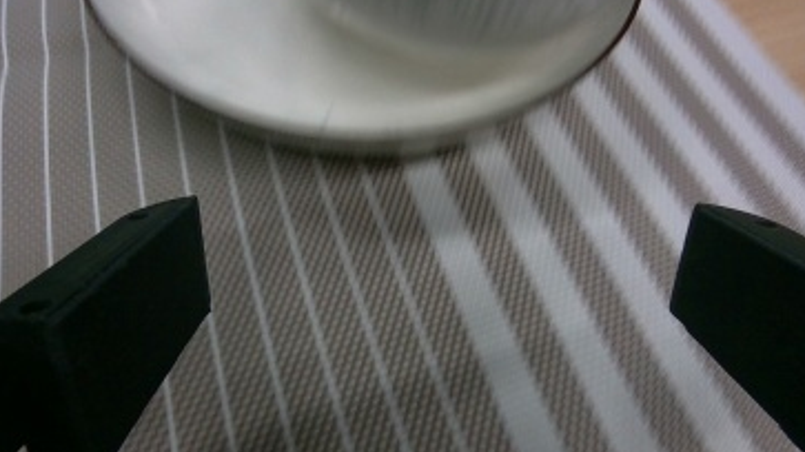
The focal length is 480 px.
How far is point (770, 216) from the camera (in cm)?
14.9
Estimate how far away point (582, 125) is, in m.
0.162
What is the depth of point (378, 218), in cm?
14.1
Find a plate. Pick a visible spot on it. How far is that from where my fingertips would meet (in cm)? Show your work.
Where the fingertips would meet: at (435, 233), depth ≈ 11.4 cm
Plate: at (260, 80), depth ≈ 15.6 cm
Ahead = object depth − fingertip depth = 15.6 − 11.4 = 4.2 cm
Right of the fingertips ≈ -5.3 cm
Down from the fingertips ≈ -4.7 cm
Straight-line distance = √(ahead² + right² + down²) = √(4.2² + (-5.3)² + (-4.7)²) = 8.2 cm
